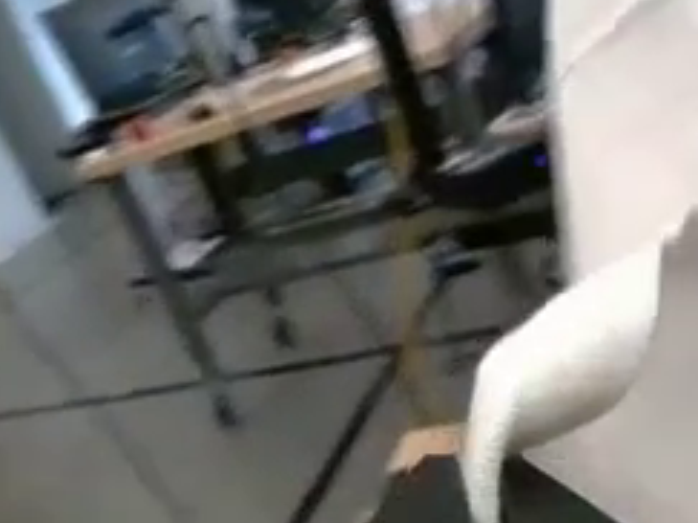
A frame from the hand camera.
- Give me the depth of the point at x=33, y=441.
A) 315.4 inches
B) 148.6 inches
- B) 148.6 inches
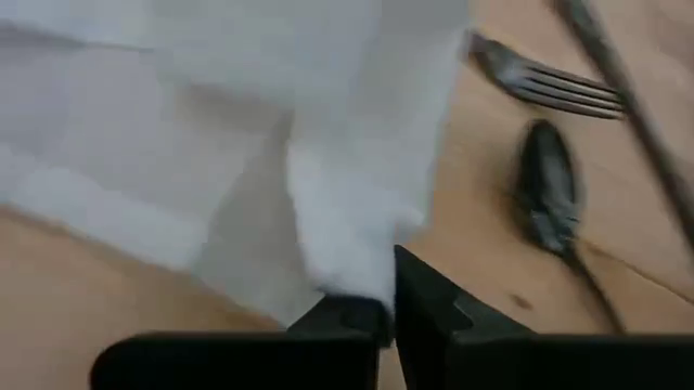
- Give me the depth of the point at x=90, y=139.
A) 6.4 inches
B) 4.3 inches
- B) 4.3 inches
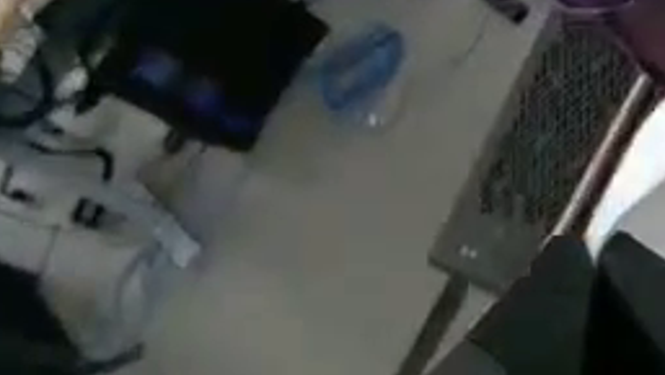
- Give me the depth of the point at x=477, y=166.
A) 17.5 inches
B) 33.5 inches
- B) 33.5 inches
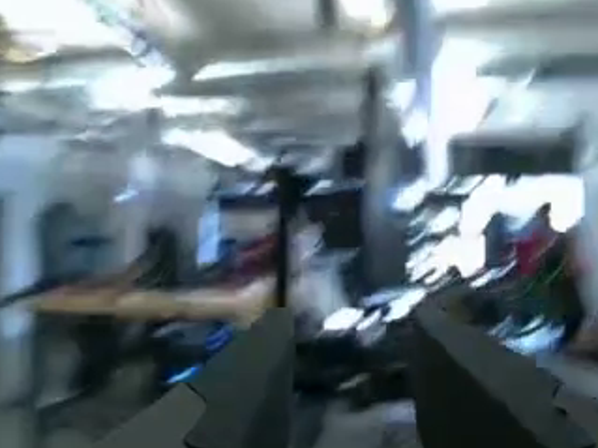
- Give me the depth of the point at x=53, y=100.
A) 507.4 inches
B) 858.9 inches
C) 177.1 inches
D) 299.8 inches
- C) 177.1 inches
